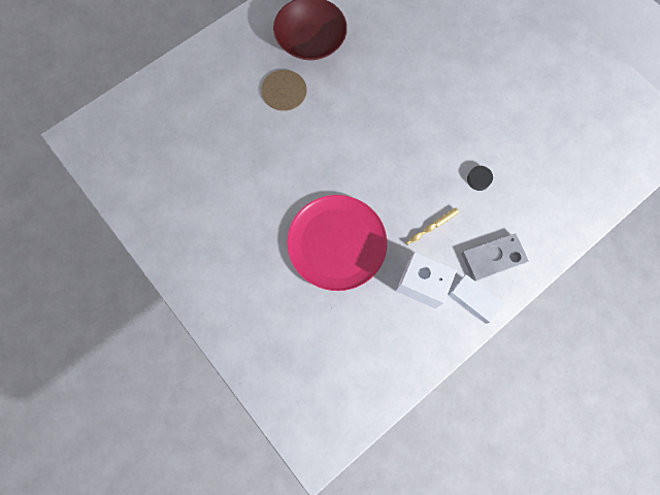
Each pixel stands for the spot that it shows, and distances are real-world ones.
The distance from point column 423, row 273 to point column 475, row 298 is 4.0 in.
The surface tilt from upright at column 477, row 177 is 89 deg.
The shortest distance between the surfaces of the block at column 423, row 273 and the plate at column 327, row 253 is 1.6 in.
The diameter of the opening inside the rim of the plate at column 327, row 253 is 6.8 in.
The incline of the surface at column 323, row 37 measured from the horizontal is 1 deg.
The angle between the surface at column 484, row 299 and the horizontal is 0 deg.
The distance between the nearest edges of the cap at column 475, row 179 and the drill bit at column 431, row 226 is 2.1 in.
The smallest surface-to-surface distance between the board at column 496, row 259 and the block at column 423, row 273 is 1.6 in.
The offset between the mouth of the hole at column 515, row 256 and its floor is 0.6 in.
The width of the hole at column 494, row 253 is 1.1 in.
